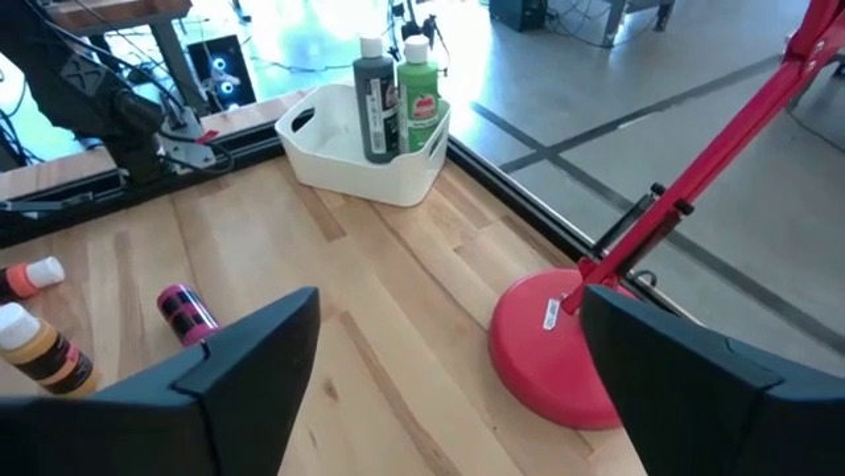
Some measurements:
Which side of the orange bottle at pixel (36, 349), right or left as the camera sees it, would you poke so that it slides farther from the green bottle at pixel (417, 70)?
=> Right.
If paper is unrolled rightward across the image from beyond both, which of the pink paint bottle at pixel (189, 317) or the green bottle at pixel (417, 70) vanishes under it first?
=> The pink paint bottle.
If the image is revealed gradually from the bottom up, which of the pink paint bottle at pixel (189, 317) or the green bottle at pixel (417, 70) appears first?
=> The pink paint bottle.
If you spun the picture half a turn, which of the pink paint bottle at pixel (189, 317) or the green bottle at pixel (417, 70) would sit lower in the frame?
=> The green bottle.
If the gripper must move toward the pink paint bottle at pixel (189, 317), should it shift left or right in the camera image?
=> Left.
